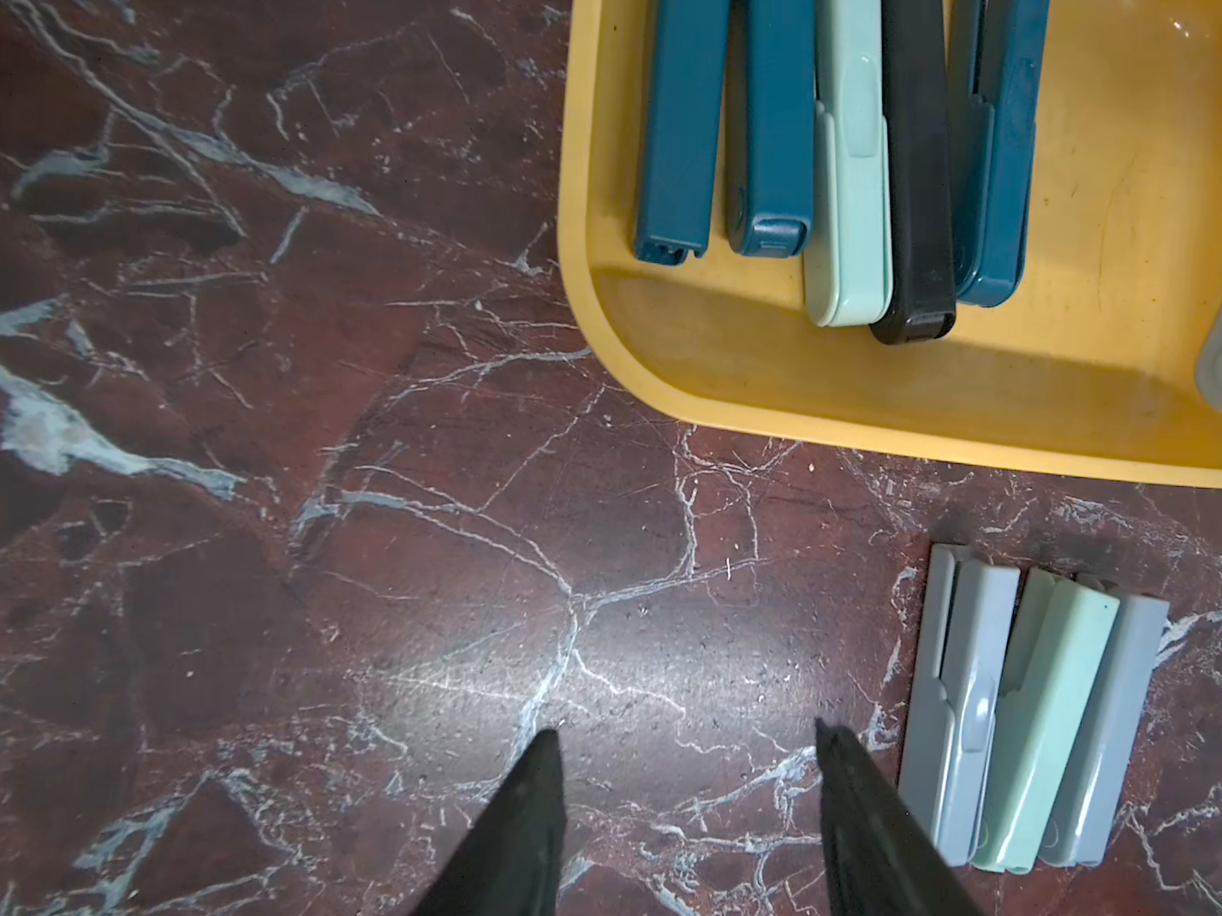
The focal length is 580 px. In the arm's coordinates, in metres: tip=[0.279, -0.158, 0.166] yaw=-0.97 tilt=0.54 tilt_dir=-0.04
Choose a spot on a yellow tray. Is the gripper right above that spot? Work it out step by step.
Yellow tray: pixel (1198, 5)
Going straight down, the gripper lands at: (569, 540)
Error right in the picture ≈ 0.321 m
Error up in the picture ≈ 0.243 m
Picture right, in the arm's axes = (cos(yaw), sin(yaw)) = (cos(-0.97), sin(-0.97)) = (0.565, -0.825)
Picture up, in the arm's axes = (-sin(yaw), cos(yaw)) = (0.825, 0.565)
Move = error right * picture right + error up * picture up = 0.321 * (0.565, -0.825) + 0.243 * (0.825, 0.565) = (0.382, -0.128) m
Goal = tip + move = (0.279, -0.158) + (0.382, -0.128) = (0.661, -0.286) m
Distance to move = sqrt(0.382^2 + (-0.128)^2) = 0.403 m
Lined up (within 0.02 m)? 0.403 >= 0.02, so no
